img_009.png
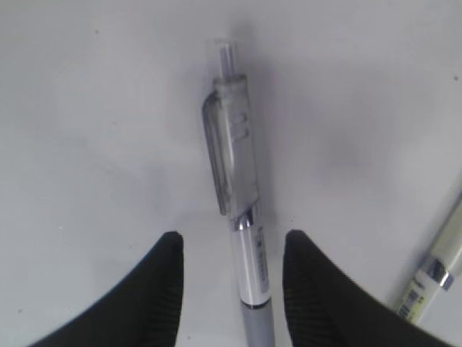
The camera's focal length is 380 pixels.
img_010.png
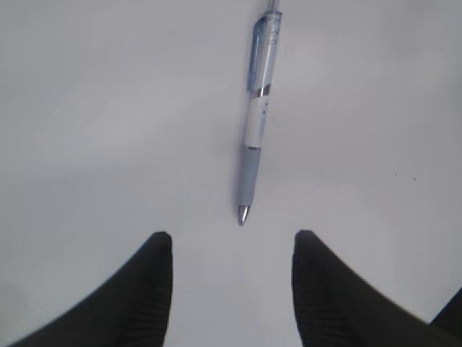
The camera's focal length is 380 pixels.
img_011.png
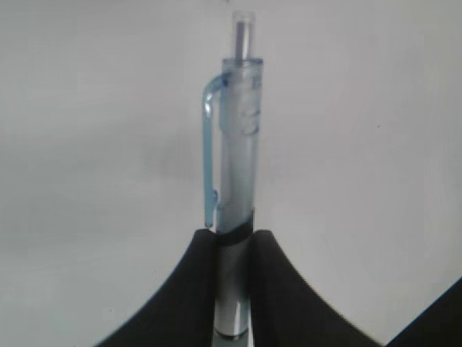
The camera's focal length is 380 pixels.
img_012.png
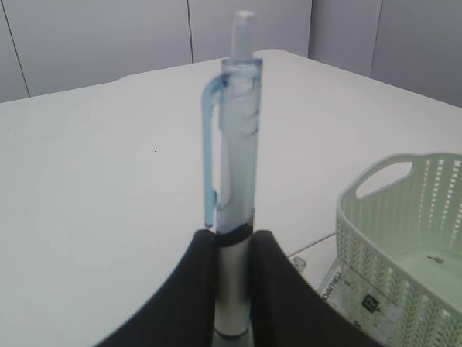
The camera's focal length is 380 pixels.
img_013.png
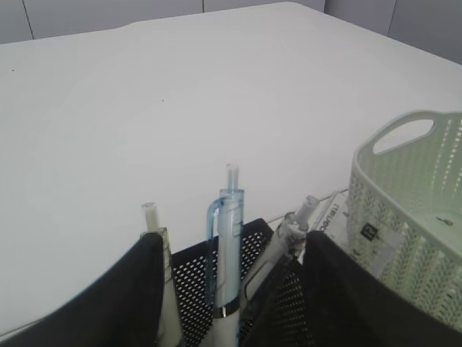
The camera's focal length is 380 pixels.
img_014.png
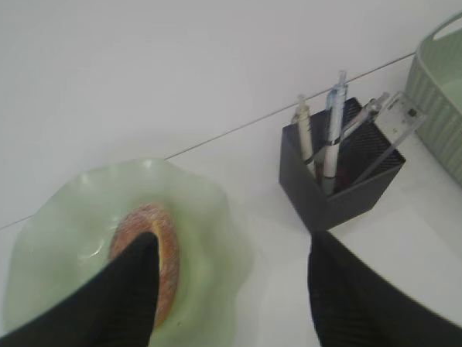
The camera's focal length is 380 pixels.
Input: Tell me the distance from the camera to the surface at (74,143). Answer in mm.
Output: 458 mm.
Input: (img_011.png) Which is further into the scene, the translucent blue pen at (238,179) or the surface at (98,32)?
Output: The surface at (98,32).
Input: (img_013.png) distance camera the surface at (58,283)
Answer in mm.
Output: 277 mm.
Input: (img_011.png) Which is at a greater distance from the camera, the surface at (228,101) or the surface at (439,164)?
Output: The surface at (439,164).
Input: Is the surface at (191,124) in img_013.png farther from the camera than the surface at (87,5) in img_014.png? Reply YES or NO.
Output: NO.
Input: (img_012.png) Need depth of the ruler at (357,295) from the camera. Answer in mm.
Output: 260 mm.
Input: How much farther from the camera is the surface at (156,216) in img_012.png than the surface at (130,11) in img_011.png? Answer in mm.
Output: 228 mm.
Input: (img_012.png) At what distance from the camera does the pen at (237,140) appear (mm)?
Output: 97 mm.
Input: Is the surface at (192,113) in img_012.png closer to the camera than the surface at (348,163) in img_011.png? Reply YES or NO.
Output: NO.
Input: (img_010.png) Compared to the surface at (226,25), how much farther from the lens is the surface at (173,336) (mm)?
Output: 53 mm.
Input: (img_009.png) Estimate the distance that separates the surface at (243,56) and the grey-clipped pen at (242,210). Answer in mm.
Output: 51 mm.
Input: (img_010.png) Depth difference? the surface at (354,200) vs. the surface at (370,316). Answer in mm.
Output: 188 mm.
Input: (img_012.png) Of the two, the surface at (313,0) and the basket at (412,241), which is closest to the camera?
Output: The basket at (412,241).
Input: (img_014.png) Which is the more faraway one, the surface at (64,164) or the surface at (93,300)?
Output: The surface at (64,164).
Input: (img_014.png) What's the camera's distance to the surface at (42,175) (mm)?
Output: 442 mm.
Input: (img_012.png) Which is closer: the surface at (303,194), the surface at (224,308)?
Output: The surface at (224,308).
